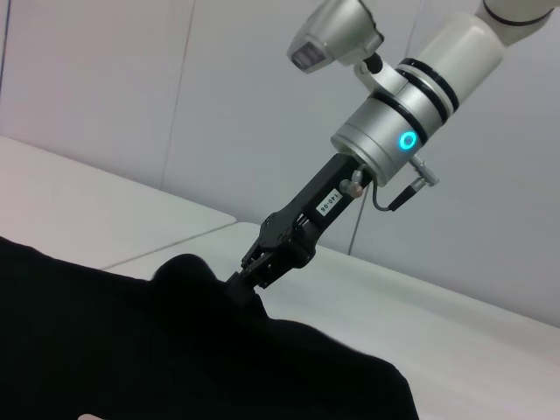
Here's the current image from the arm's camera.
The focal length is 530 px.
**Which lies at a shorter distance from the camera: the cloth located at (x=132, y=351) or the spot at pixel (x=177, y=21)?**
The cloth located at (x=132, y=351).

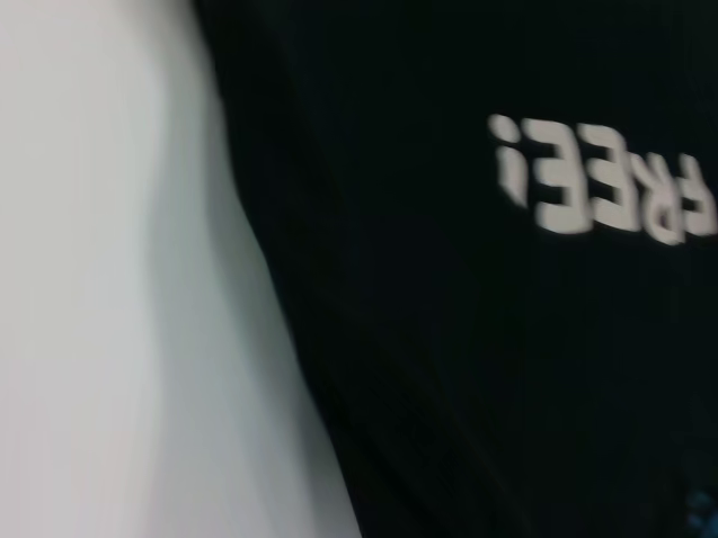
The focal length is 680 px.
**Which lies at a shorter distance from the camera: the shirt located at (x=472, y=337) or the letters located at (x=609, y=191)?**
The shirt.

